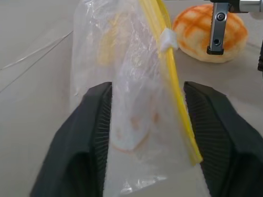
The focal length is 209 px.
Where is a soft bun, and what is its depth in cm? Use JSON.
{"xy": [192, 31], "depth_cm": 24.6}
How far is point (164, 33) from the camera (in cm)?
8.9
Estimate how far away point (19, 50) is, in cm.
27.2
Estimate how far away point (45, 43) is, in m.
0.28
